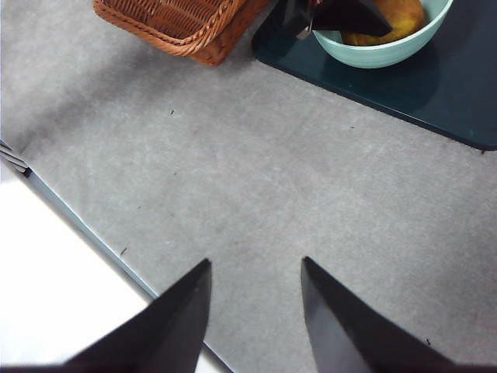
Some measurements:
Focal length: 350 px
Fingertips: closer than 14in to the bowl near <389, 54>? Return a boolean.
True

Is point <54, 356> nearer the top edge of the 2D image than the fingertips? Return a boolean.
False

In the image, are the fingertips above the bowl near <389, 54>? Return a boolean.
False

